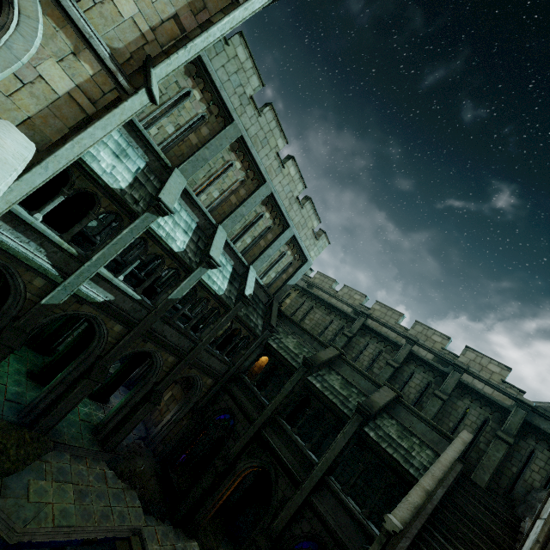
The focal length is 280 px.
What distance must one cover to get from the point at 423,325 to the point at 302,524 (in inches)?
503

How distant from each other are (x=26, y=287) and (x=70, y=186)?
3567mm

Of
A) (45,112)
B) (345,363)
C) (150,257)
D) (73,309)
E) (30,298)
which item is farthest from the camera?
(150,257)

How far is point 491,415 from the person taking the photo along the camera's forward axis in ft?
45.4

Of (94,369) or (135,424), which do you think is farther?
(135,424)

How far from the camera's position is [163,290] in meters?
12.3

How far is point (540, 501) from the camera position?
11367 mm

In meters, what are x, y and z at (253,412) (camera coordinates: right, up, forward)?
(-1.15, -7.21, 14.38)

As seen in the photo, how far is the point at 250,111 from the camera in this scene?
12.3m

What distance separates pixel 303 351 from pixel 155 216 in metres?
10.8

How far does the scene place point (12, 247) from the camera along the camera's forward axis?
8125 millimetres

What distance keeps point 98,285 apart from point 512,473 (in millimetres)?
19324

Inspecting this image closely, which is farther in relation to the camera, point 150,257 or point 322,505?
point 150,257

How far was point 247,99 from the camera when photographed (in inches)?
475

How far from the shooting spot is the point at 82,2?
257 inches

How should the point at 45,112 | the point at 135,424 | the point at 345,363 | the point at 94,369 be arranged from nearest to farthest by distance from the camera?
the point at 45,112 → the point at 94,369 → the point at 135,424 → the point at 345,363

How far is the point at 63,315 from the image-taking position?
32.5 feet

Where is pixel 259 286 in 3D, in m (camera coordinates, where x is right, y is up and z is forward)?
(-0.98, -0.72, 16.97)

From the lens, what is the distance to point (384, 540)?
6227 mm

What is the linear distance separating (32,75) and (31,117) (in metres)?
0.90

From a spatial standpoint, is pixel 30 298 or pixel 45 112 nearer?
pixel 45 112

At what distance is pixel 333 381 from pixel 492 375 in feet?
27.9

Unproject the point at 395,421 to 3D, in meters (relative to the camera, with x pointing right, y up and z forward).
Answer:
(5.50, -6.68, 12.53)
